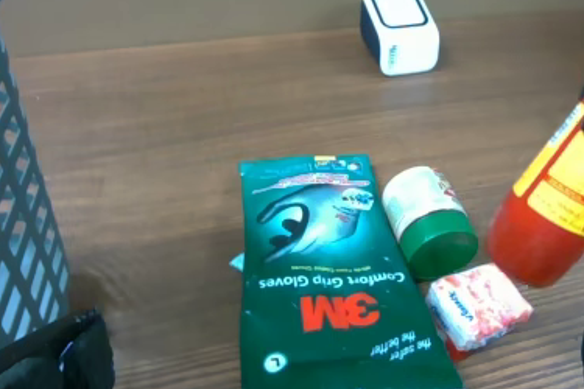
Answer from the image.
how far the bottle from gripper fingers
Measure in cm. Return JSON.

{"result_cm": 24.9}

